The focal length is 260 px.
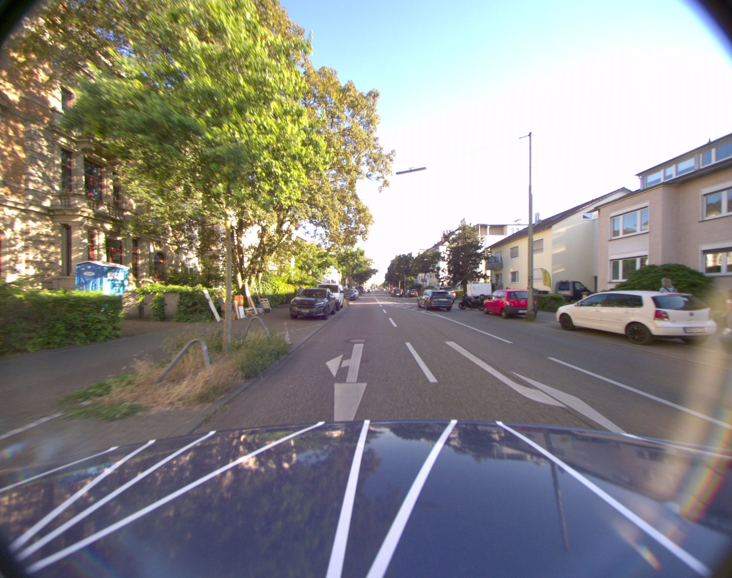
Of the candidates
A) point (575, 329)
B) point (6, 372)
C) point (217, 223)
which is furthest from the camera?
point (575, 329)

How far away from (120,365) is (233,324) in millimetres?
5725

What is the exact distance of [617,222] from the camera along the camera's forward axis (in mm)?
19147

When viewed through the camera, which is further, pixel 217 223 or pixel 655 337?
pixel 655 337

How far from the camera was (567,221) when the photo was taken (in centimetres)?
2598

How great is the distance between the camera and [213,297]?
1218cm

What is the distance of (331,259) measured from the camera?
70.7 feet

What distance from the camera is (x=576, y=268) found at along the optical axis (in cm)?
2601

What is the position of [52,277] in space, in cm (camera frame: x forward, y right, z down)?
(1154, -1412, -67)

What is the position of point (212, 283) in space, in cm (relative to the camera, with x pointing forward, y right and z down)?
(2218, -1337, -70)

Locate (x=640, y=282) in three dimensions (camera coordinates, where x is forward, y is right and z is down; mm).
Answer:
(14464, 15340, -523)

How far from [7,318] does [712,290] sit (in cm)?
2644

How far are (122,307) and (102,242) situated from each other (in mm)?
8581

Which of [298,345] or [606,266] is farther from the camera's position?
[606,266]

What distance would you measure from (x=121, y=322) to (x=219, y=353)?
4641 millimetres

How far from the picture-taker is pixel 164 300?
36.0 feet

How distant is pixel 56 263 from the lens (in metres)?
11.6

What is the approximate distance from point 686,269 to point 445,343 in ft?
54.7

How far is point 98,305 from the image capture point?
670 cm

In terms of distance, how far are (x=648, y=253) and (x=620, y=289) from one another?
384cm

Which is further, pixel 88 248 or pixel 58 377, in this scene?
pixel 88 248

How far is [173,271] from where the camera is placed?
18854 mm

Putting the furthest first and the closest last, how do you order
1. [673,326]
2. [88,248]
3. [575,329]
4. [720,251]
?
[720,251] > [88,248] > [575,329] > [673,326]
